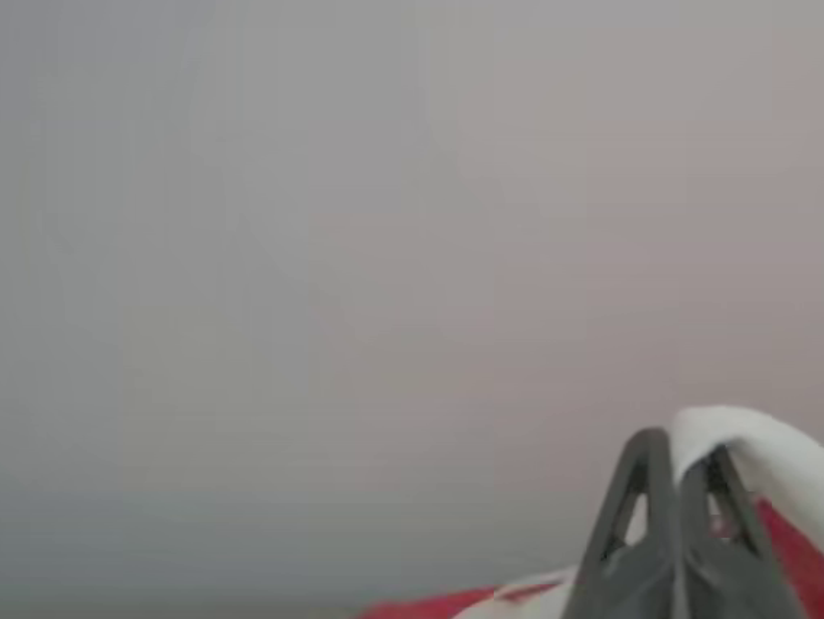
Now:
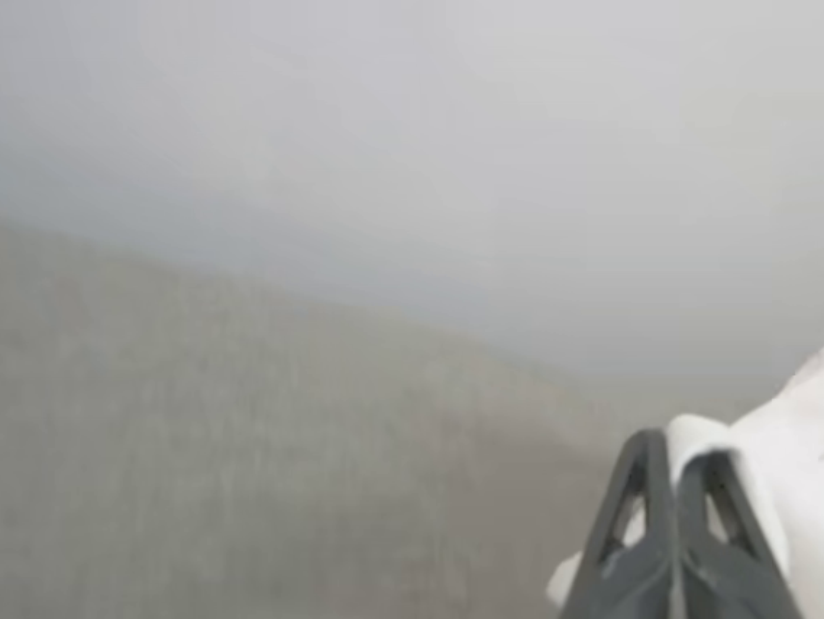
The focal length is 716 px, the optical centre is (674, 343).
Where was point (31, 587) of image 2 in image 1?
out of view
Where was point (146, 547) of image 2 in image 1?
out of view
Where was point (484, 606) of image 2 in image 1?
out of view
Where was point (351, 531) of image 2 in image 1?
out of view
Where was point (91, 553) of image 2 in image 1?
out of view
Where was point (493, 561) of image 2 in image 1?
out of view
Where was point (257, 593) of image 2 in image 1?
out of view
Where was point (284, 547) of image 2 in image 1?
out of view
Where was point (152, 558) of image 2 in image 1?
out of view
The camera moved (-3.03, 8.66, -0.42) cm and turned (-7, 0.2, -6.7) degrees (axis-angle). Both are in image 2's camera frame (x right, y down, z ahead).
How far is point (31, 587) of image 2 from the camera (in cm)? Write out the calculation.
In image 1: out of view, so can't triangulate
Depth ≈ 18.2 cm
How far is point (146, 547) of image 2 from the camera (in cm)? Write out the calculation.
In image 1: out of view, so can't triangulate
Depth ≈ 20.5 cm
